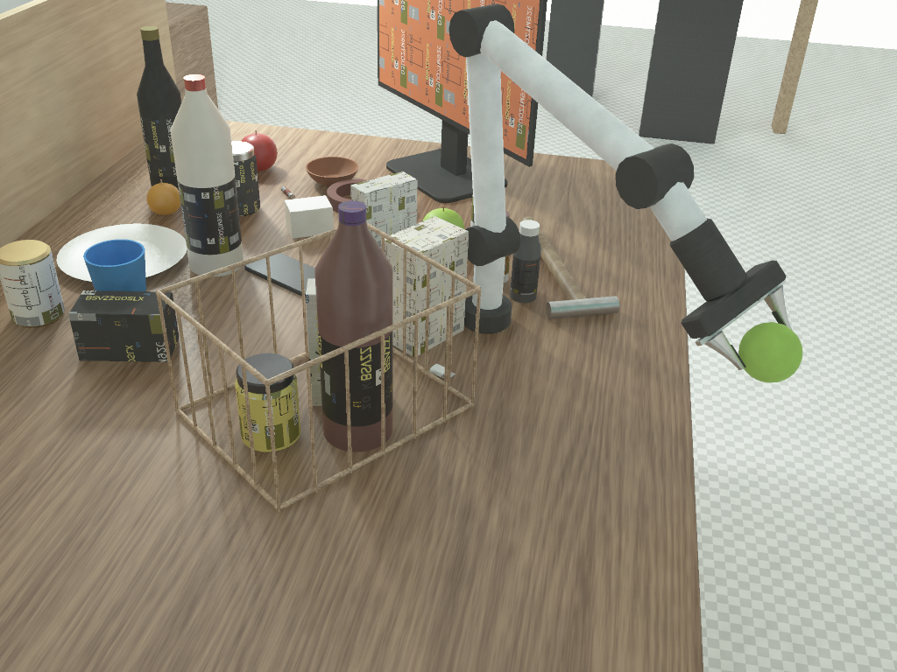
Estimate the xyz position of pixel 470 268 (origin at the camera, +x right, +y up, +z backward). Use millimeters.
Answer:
(37, 114, -1523)

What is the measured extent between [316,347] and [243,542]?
0.872 ft

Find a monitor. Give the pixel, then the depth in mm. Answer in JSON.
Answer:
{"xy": [442, 87], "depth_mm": 1747}

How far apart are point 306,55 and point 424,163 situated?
326.1 cm

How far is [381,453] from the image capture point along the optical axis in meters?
1.113

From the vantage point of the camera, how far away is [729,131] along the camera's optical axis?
4.089 m

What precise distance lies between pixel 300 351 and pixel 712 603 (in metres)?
1.044

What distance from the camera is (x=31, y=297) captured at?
51.14 inches

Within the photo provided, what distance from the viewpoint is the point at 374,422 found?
110.6cm

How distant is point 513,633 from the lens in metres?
0.903

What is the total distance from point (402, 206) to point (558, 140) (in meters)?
2.689

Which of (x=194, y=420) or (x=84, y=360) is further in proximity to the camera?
(x=84, y=360)

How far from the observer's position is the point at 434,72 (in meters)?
1.754

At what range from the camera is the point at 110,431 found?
1139mm

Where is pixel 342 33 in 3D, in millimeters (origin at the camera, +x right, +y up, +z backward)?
(-610, 1734, -5218)

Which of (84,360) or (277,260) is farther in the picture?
(277,260)

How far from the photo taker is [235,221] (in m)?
1.449

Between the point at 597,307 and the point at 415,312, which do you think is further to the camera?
the point at 597,307
